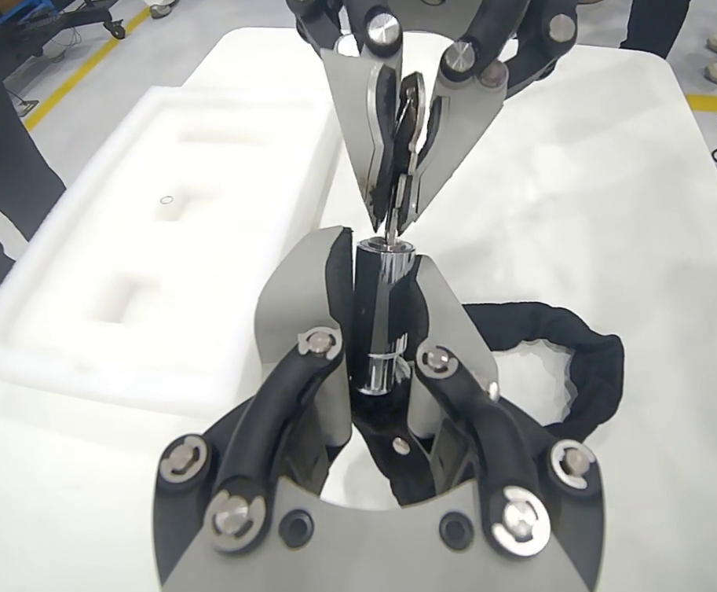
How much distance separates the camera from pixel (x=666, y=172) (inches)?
12.6
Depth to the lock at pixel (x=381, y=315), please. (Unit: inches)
4.6
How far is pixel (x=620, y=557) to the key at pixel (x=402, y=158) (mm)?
239
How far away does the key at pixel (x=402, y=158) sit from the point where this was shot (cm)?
10.6
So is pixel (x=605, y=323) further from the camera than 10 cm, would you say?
yes
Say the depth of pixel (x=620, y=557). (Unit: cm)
19.5
